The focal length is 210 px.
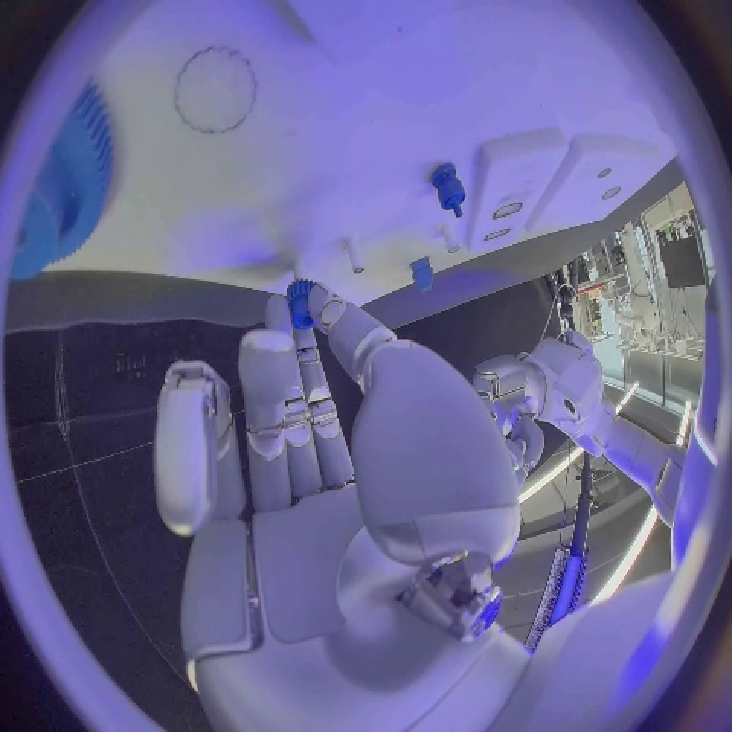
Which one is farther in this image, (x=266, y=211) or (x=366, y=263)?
(x=366, y=263)

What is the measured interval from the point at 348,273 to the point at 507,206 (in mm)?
143

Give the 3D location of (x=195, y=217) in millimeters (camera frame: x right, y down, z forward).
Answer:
(-74, -54, 66)

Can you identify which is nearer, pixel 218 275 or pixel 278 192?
pixel 278 192

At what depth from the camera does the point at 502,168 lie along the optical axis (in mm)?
75

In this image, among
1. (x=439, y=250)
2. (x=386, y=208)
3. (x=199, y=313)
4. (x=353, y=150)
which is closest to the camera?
(x=353, y=150)

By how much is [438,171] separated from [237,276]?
0.458 ft

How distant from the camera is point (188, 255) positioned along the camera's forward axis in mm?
84

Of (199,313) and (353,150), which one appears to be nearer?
(353,150)

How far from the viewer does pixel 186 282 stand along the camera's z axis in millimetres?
104

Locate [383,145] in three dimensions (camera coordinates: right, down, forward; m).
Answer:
(0.011, -0.076, 0.068)

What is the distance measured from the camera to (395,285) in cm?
26.0

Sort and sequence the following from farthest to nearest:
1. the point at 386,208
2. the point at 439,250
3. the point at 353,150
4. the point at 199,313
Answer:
the point at 439,250 > the point at 199,313 > the point at 386,208 > the point at 353,150

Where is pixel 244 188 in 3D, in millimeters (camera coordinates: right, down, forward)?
(-48, -60, 67)

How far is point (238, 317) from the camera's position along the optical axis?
0.648ft

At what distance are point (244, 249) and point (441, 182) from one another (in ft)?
0.379

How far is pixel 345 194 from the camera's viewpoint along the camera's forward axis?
0.092 meters

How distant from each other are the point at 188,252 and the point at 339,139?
0.090m

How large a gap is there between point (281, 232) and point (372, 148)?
0.062m

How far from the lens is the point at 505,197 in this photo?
9.8 cm

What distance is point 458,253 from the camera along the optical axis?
200 millimetres

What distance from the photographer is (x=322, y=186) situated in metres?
0.083

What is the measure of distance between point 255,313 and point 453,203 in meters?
0.199
